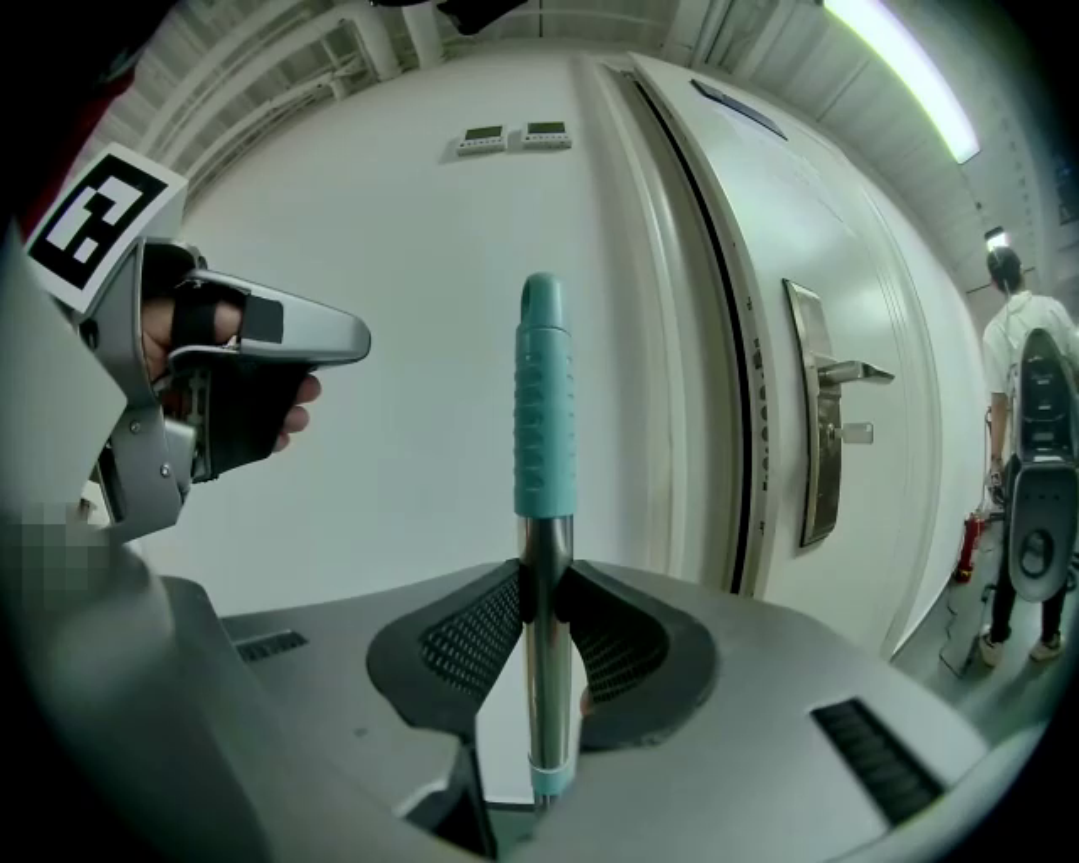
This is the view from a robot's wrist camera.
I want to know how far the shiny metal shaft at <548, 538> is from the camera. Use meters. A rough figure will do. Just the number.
0.10
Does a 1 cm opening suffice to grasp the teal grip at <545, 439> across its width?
No
